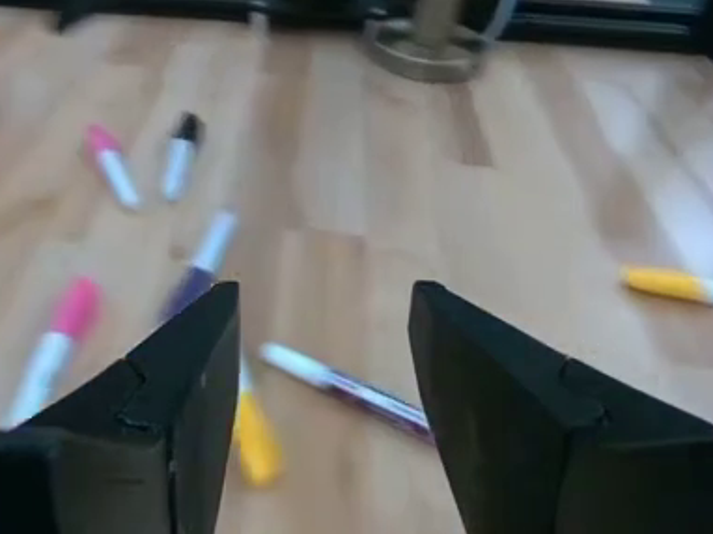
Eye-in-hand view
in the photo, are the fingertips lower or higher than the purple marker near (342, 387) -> higher
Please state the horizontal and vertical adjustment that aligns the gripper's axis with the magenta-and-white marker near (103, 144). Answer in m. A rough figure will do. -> 0.12 metres left, then 0.04 metres down
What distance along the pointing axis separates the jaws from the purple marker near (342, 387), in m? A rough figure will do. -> 0.11 metres
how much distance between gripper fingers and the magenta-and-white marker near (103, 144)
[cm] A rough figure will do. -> 31 centimetres
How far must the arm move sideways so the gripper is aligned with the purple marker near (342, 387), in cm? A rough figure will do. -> 2 centimetres right
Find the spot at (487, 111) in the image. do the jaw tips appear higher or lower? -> lower
